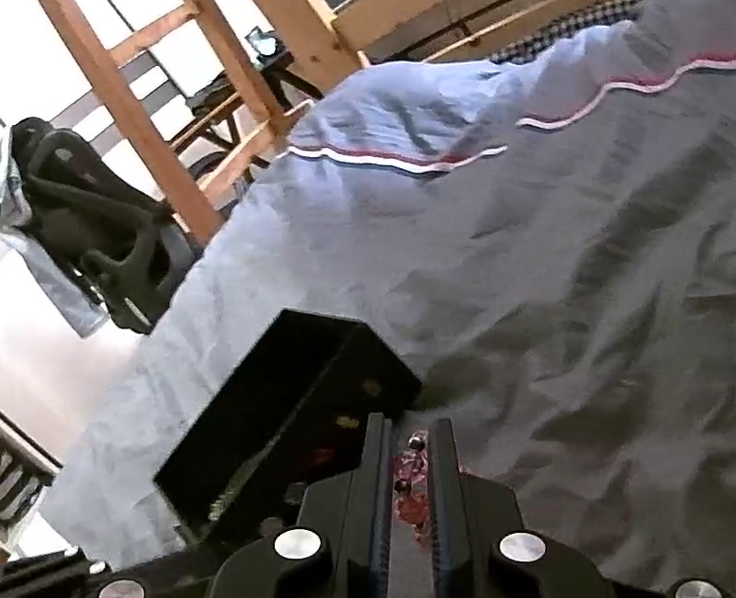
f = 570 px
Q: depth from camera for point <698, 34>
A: Approximately 39.6 cm.
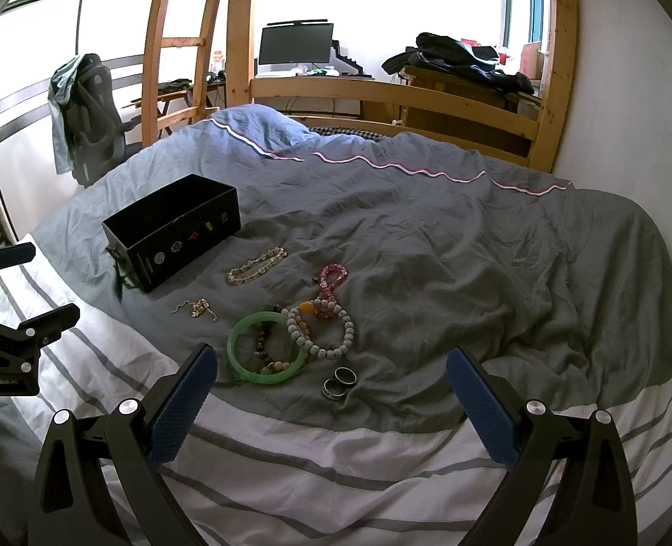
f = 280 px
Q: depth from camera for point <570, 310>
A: Approximately 26.9 cm.
